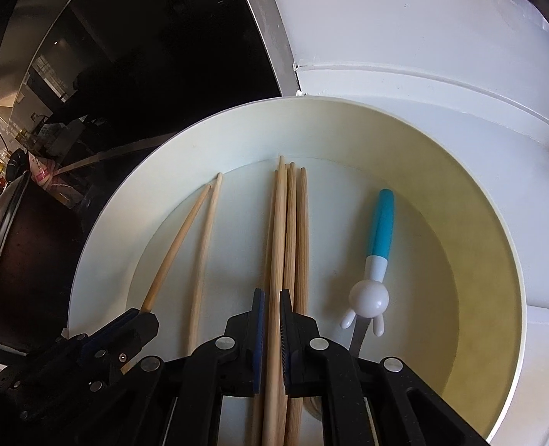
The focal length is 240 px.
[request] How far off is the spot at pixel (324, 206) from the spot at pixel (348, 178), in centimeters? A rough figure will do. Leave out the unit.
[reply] 3
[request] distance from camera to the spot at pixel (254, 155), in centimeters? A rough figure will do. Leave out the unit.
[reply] 20
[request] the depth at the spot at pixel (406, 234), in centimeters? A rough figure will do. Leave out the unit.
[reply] 14
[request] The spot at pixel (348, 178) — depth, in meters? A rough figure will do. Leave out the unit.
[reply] 0.18
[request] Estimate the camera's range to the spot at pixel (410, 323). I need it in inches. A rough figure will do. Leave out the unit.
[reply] 5
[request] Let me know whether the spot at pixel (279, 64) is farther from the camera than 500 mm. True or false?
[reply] false
